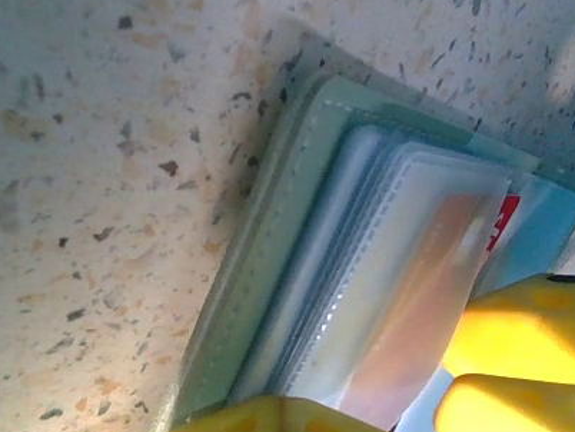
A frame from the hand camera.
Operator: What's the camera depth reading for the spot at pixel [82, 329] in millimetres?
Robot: 70
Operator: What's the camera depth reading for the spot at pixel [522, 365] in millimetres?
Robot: 142
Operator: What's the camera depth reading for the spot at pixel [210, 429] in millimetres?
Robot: 76
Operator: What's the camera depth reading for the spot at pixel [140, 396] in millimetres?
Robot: 84
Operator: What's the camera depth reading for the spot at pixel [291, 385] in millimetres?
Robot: 93
